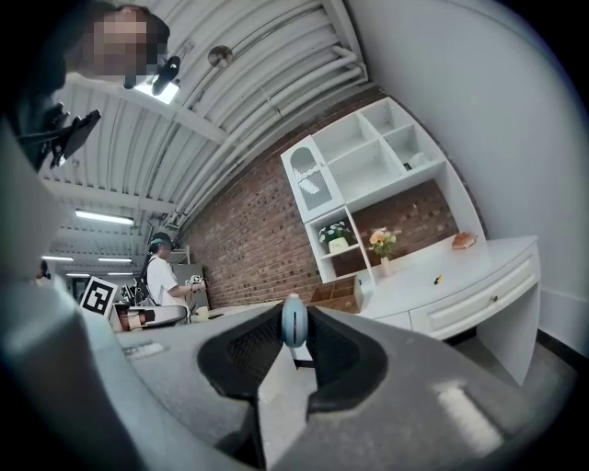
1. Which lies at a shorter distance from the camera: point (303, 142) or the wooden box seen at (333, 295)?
The wooden box seen at (333, 295)
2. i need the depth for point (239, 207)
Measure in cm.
Roughly 177.6 centimeters
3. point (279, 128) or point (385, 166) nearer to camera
Point (385, 166)
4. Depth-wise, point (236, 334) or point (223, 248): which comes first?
Point (236, 334)
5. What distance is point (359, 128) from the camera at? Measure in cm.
Roughly 92.6 centimeters
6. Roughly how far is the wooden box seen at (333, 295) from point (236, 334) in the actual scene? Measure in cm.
Roughly 53.6 centimeters
